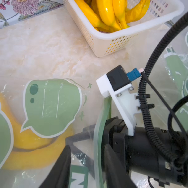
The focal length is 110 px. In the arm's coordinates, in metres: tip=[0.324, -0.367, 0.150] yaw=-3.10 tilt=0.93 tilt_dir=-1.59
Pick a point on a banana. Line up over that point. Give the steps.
Banana: at (35, 156)
Spot straight below the gripper: (83, 148)
Offset right in the picture ~ -0.095 m
Offset up in the picture ~ -0.012 m
Picture right, in the arm's axes = (cos(yaw), sin(yaw)) = (cos(-3.10), sin(-3.10)) = (-0.999, -0.042)
Picture up, in the arm's axes = (-sin(yaw), cos(yaw)) = (0.042, -0.999)
Move = offset right * picture right + offset up * picture up = -0.095 * (-0.999, -0.042) + (-0.012) * (0.042, -0.999) = (0.094, 0.016) m
New position = tip + move = (0.324, -0.367) + (0.094, 0.016) = (0.418, -0.351) m
Distance to move = sqrt(0.094**2 + 0.016**2) = 0.095 m
Lined up before moving (within 0.02 m)? 0.095 >= 0.02, so no
